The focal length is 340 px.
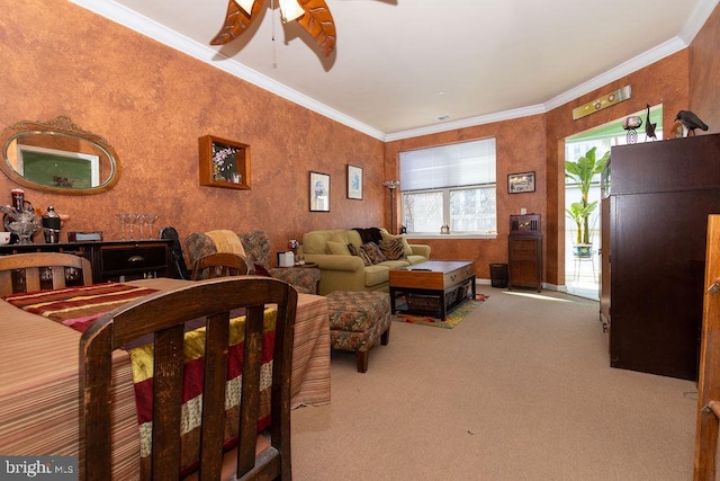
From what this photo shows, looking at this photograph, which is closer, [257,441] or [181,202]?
[257,441]

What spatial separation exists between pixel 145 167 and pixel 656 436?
13.2 feet

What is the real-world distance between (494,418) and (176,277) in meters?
2.68

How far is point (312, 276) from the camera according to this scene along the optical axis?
12.0ft

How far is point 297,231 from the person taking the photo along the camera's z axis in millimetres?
4770

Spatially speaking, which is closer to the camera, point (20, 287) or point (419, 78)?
point (20, 287)

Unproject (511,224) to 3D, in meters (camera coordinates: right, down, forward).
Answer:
(2.43, -0.25, 5.49)

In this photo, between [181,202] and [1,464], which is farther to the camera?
[181,202]

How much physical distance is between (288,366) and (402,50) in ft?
12.1

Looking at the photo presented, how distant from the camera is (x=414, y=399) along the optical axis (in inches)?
83.6

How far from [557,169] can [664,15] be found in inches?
89.5

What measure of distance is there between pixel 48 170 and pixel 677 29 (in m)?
5.68

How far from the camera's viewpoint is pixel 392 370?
255 centimetres

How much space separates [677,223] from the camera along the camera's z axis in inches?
91.4

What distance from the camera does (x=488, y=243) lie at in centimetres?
595

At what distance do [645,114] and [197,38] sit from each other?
5159 mm

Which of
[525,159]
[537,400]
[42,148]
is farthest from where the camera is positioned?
[525,159]

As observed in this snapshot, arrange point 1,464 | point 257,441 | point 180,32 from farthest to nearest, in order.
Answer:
point 180,32
point 257,441
point 1,464

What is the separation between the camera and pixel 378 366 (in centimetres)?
261

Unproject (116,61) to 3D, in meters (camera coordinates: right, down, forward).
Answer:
(-2.03, -1.49, 2.85)

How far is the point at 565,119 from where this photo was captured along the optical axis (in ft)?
16.3

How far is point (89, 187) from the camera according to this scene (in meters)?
2.70

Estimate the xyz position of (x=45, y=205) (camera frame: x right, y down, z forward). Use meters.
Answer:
(-2.30, -0.26, 2.50)
